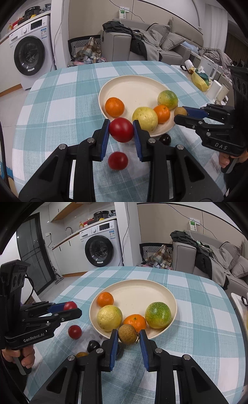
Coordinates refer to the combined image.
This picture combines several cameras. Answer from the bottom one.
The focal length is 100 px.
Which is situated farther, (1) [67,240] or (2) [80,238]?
(1) [67,240]

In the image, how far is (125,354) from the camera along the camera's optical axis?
15.4cm

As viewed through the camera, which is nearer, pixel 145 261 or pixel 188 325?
pixel 188 325

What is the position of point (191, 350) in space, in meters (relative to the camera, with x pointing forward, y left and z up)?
(0.136, -0.116, -0.074)

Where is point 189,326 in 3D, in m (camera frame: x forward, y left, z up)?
(0.171, -0.131, -0.036)

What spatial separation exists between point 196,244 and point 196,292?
73.4 centimetres

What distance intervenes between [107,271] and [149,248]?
49.12 inches

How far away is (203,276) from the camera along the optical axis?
652 millimetres

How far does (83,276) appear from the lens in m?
0.441

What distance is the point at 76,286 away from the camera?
36.6cm

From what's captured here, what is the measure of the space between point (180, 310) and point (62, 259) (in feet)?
7.517

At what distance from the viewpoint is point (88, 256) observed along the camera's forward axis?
1.133 m

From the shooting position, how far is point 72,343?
17.7 centimetres

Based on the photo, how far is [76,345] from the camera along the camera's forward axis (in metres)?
0.174

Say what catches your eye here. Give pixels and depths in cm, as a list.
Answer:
- yellow fruit (109, 318): 15.6 cm
- washing machine (100, 244): 115.9 cm
- red tomato (70, 305): 15.2 cm
- small brown fruit (127, 334): 10.6 cm
- dark plum (93, 346): 14.9 cm
- cream plate (139, 290): 26.4 cm

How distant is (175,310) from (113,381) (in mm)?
171

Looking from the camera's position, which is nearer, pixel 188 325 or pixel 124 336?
pixel 124 336

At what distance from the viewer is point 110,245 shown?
3.103ft
